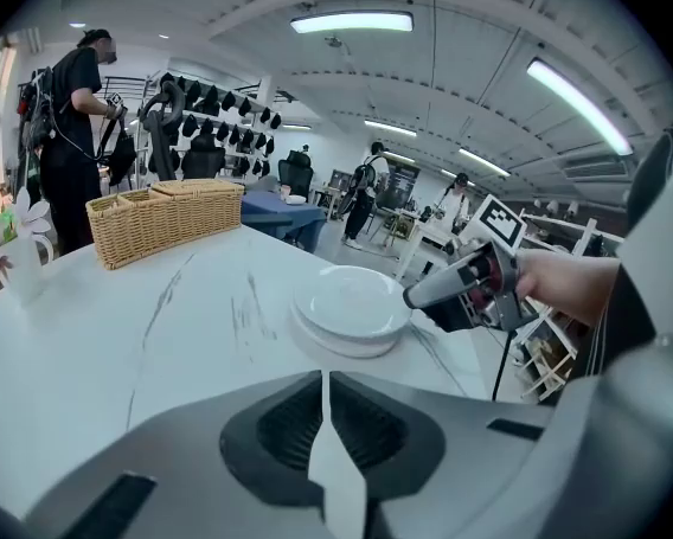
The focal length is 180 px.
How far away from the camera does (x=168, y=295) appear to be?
6.56 inches

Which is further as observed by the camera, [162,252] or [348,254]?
[348,254]

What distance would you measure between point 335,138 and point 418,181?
2.453m

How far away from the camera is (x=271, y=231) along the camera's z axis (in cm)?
102.2

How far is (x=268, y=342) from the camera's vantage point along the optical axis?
167 millimetres

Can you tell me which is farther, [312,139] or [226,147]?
[312,139]

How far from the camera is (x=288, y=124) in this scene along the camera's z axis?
4182mm

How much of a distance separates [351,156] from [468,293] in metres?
5.022

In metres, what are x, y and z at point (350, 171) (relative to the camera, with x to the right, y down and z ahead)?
(0.377, -2.563, 4.363)

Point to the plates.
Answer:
(347,302)

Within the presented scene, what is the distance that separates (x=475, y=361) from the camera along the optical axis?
8.92 inches

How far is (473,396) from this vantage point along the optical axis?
0.552 feet

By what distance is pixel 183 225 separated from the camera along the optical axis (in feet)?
0.845

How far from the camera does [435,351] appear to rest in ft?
0.743

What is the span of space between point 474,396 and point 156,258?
1.669ft

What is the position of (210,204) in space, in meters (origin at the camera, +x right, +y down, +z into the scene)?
(-0.250, -0.135, 0.300)

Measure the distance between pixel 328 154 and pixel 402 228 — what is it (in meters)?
2.678

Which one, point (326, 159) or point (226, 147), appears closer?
point (226, 147)
